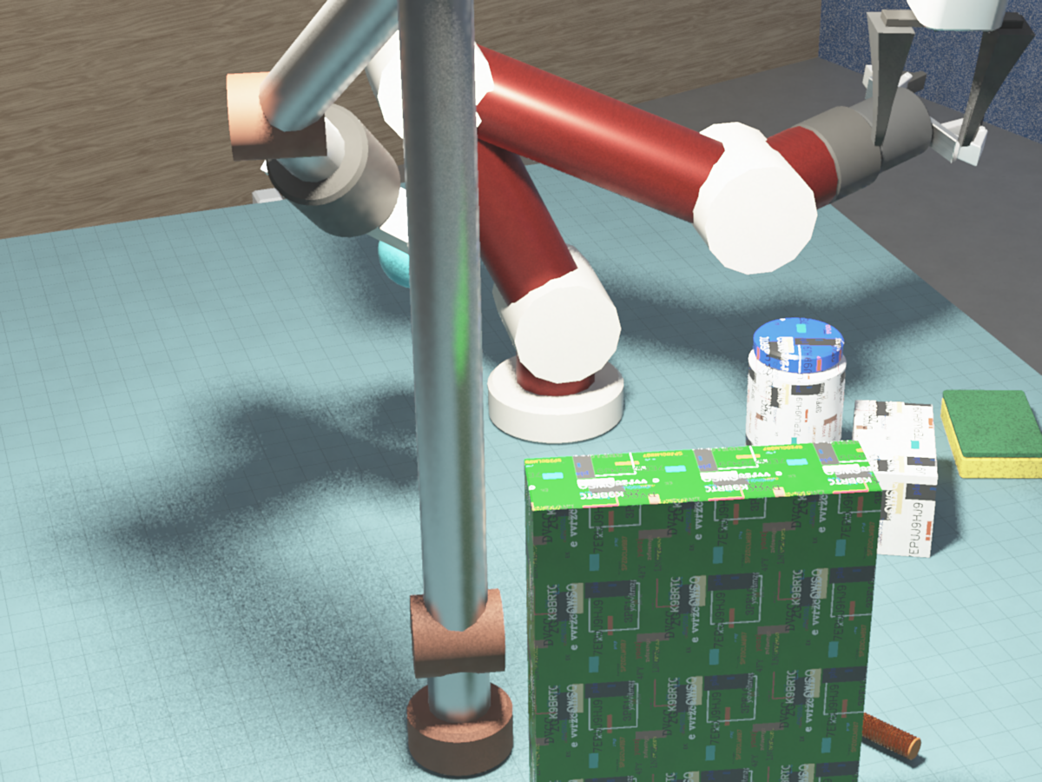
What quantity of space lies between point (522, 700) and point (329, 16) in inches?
19.92

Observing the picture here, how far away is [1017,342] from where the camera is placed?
3828 mm

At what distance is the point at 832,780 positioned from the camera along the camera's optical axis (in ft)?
3.940

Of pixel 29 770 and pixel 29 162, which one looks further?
pixel 29 162

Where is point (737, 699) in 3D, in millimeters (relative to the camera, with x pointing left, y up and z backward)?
(-128, -182, -1166)

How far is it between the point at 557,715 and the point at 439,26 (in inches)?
15.88

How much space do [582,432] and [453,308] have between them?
54.7 centimetres

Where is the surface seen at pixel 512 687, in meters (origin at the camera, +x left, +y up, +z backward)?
(0.006, -0.207, -1.380)

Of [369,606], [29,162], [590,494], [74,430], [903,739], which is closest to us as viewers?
[590,494]

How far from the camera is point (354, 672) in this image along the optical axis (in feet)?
4.590

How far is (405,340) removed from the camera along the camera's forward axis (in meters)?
1.856

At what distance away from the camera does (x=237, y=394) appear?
1766mm

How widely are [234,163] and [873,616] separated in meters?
3.185

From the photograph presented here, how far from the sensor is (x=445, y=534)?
3.996 feet

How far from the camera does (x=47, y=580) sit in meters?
1.507

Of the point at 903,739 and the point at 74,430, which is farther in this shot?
the point at 74,430

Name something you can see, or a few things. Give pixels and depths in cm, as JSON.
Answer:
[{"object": "box", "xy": [900, 471], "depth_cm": 148.8}]

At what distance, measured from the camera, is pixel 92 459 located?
166.9 cm
